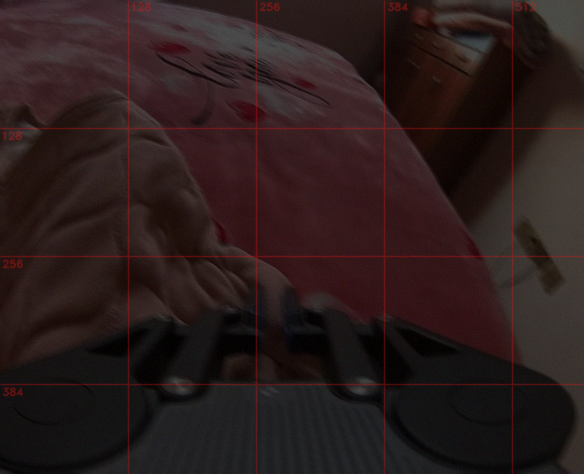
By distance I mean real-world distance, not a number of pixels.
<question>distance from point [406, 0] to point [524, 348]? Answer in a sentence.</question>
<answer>Measured in 3D, the distance from point [406, 0] to point [524, 348] is 1981 mm.</answer>
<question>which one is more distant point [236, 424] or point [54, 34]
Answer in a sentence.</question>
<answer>When point [236, 424] and point [54, 34] are compared by camera distance, the farther is point [54, 34].</answer>
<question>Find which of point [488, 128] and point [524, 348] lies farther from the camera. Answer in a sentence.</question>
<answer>Of the two, point [488, 128] and point [524, 348], the farther is point [488, 128].</answer>
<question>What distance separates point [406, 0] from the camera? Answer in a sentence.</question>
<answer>The picture puts point [406, 0] at a depth of 1447 mm.</answer>
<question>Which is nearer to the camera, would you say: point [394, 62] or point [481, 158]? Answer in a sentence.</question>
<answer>Comparing point [394, 62] and point [481, 158], the smaller distance from the camera belongs to point [481, 158].</answer>
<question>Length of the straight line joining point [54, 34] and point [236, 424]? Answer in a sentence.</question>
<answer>The real-world distance between point [54, 34] and point [236, 424] is approximately 545 mm.</answer>
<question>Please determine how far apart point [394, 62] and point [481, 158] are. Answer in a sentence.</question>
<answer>The Euclidean distance from point [394, 62] to point [481, 158] measures 834 mm.</answer>
